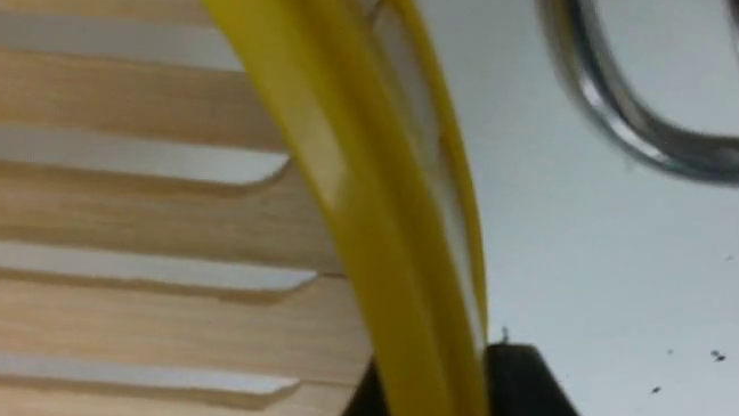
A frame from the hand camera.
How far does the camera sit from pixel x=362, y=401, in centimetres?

10.0 cm

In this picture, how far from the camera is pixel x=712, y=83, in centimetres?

24.0 cm

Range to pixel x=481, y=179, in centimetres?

25.0 cm

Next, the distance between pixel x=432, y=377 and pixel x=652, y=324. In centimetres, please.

19.5 cm

